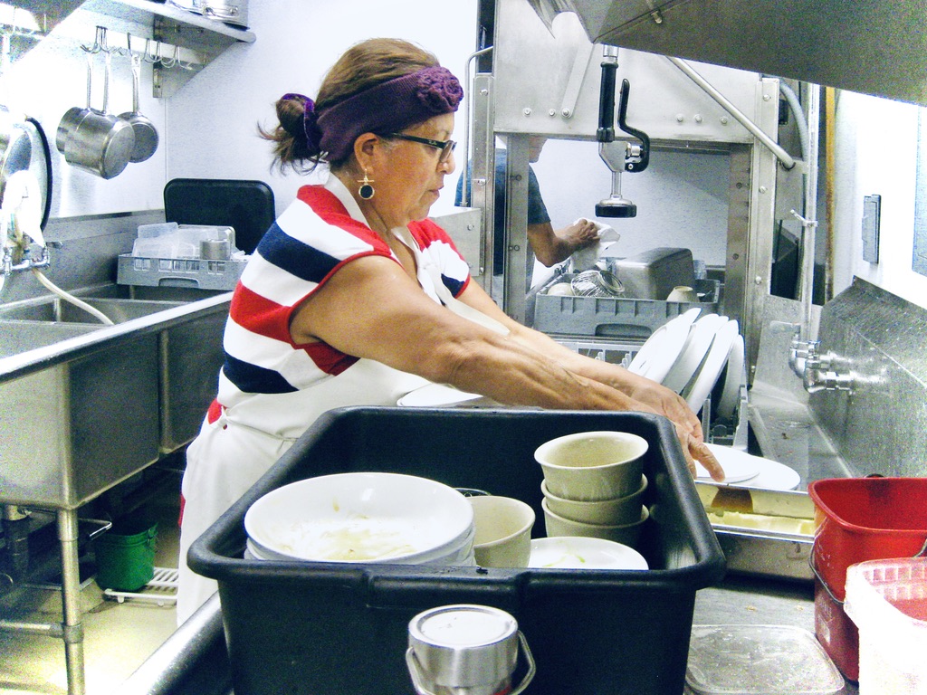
Query: What's the as-the-crow-flies distance from the white plate near column 584, row 554 to the stacked plate near column 363, row 521? (Unit: m) Tell me briefly.
Result: Somewhere around 0.27 meters.
Query: What's the straight distance from the hanging metal pot near column 99, row 138 over to the metal faucet pipe near column 809, row 213? (Unit: m) Tell me briefly.
Result: Around 2.01 meters.
Query: I need to know: is the point at column 396, row 531 over 3.6 meters from the camera? Write 1 for yes and 0 for no.
Result: 0
